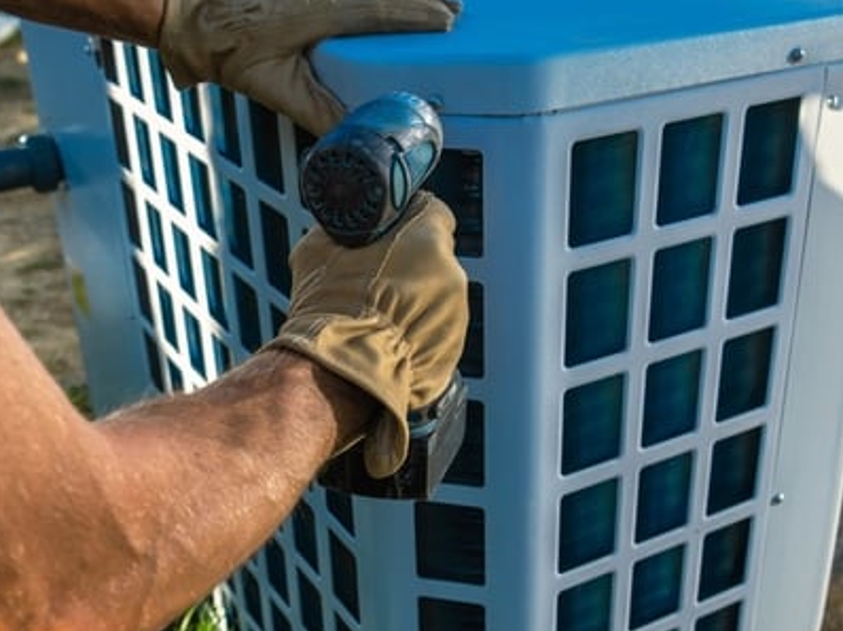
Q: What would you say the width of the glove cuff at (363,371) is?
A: About 102 mm
